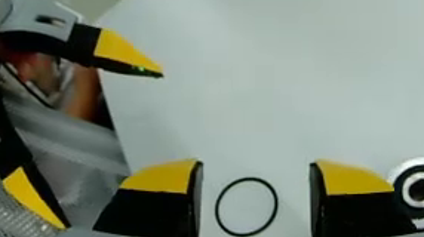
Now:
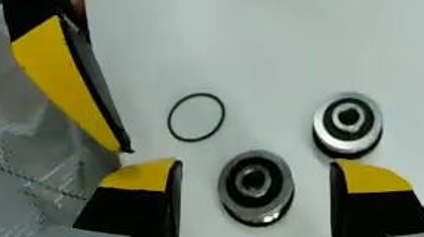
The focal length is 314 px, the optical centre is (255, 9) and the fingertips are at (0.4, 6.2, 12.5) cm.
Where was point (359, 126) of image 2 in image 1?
out of view
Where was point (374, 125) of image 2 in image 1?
out of view
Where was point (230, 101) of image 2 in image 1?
[282, 186]
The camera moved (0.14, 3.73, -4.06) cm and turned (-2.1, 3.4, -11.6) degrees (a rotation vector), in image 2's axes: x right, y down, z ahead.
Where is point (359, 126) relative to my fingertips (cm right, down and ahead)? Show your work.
In image 1: out of view, so can't triangulate
Depth by eye ≈ 16.4 cm
Right of the camera ≈ 5.9 cm
Down from the camera ≈ 6.7 cm
Offset = (right, down, depth) - fingertips = (5.9, 6.7, 16.4) - (0.4, 6.2, 12.5) = (5.5, 0.5, 3.9) cm
Would the fingertips close on that exact spot? no
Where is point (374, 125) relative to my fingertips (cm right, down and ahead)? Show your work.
In image 1: out of view, so can't triangulate
Depth by eye ≈ 16.4 cm
Right of the camera ≈ 6.9 cm
Down from the camera ≈ 6.7 cm
Offset = (right, down, depth) - fingertips = (6.9, 6.7, 16.4) - (0.4, 6.2, 12.5) = (6.5, 0.5, 3.9) cm
Would the fingertips close on that exact spot? no
